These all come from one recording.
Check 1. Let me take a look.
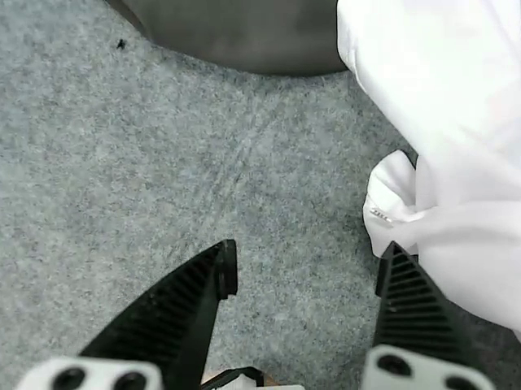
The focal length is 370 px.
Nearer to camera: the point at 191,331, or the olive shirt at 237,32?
the point at 191,331

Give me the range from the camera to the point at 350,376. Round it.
21 cm

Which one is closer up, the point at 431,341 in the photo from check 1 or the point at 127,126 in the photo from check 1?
the point at 431,341 in the photo from check 1

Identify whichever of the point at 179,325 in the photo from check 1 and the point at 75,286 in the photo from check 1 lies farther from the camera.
the point at 75,286 in the photo from check 1

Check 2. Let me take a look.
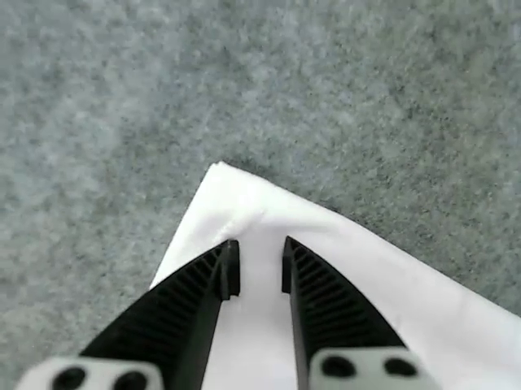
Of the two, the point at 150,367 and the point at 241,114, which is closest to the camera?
the point at 150,367

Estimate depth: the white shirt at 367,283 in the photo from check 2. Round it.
13 cm

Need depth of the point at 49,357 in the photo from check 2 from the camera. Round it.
12 cm

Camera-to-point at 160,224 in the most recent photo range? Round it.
12 cm

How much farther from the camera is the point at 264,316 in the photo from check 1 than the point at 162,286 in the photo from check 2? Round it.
11 cm

